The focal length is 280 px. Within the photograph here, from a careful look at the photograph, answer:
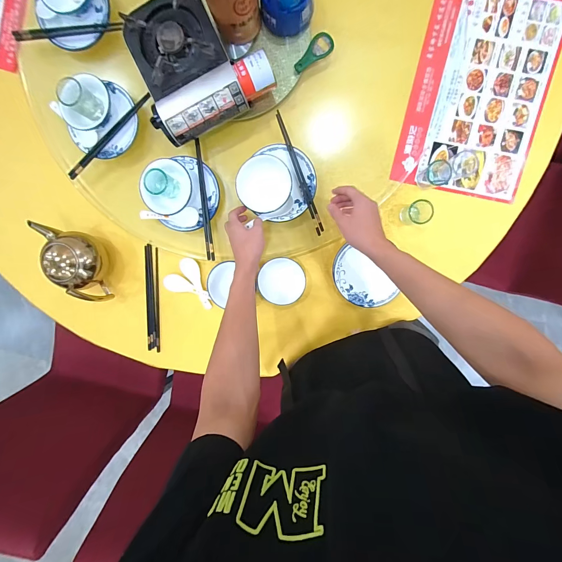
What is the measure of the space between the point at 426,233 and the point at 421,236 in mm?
14

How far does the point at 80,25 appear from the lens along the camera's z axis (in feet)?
2.080

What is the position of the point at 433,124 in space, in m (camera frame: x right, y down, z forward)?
(0.341, -0.351, 0.635)

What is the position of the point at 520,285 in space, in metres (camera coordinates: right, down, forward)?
(0.751, 0.015, 0.888)

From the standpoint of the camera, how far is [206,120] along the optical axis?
567 millimetres

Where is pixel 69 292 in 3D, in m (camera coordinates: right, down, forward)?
(-0.467, 0.025, 0.626)

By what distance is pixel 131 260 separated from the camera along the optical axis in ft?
2.353

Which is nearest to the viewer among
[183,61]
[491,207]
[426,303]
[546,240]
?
[426,303]

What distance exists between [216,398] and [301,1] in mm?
738

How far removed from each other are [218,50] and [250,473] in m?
0.690

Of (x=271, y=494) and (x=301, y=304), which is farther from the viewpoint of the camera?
(x=301, y=304)

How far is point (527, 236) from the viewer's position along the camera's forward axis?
0.849 metres

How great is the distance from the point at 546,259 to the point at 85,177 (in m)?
1.265

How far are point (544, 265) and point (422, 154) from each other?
53.0 centimetres

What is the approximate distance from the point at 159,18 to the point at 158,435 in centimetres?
108.6

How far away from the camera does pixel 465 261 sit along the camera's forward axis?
26.37 inches

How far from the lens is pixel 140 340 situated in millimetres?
726

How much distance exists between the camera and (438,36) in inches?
24.15

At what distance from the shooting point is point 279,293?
0.663 meters

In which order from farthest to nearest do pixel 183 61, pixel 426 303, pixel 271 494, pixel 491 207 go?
pixel 491 207
pixel 183 61
pixel 426 303
pixel 271 494

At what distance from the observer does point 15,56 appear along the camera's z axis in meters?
0.694

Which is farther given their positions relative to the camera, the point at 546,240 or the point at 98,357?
the point at 98,357

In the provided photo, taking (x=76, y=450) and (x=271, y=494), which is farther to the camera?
(x=76, y=450)
